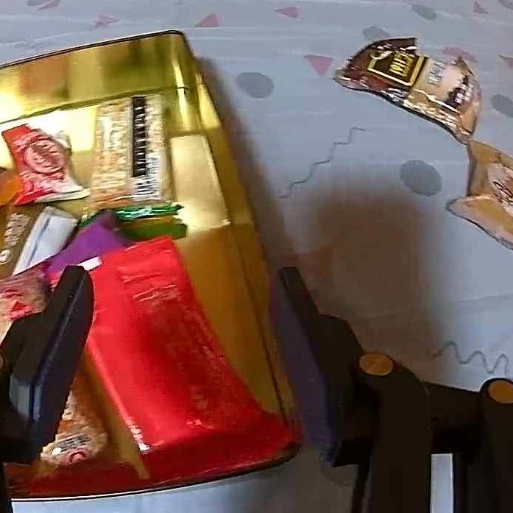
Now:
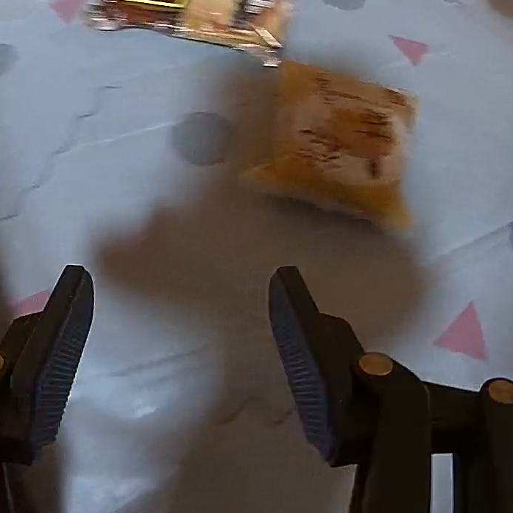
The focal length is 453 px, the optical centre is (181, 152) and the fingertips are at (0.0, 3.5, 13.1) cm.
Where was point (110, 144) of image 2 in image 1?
[358, 166]
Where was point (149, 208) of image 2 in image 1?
[386, 213]
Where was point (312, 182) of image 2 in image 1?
[497, 214]
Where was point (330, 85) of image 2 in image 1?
[503, 160]
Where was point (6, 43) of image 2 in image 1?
[265, 74]
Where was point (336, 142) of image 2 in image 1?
[511, 193]
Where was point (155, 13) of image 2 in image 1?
[390, 86]
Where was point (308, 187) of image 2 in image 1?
[492, 217]
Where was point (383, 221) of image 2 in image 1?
out of view
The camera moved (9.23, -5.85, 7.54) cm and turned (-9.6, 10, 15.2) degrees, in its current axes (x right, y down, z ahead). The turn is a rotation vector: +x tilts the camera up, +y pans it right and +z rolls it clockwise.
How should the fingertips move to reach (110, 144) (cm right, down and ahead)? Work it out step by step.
Match in image 1: (358, 166)
Lens distortion: too large to triangulate
Estimated depth ~ 21.5 cm
Right of the camera = (x - centre x) * depth / focal length = (110 - 181) * 21.5 / 453 = -3.4 cm
Down from the camera = (y - centre y) * depth / focal length = (144 - 152) * 21.5 / 453 = -0.4 cm
Offset = (right, down, depth) - fingertips = (-3.4, -0.4, 21.5) - (0.0, 3.5, 13.1) = (-3.4, -3.9, 8.4) cm
Between the fingers? no
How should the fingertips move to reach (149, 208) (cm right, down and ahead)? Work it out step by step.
Match in image 1: (386, 213)
Lens distortion: too large to triangulate
Estimated depth ~ 19.4 cm
Right of the camera = (x - centre x) * depth / focal length = (149 - 181) * 19.4 / 453 = -1.4 cm
Down from the camera = (y - centre y) * depth / focal length = (208 - 152) * 19.4 / 453 = 2.4 cm
Offset = (right, down, depth) - fingertips = (-1.4, 2.4, 19.4) - (0.0, 3.5, 13.1) = (-1.4, -1.1, 6.3) cm
Between the fingers? no
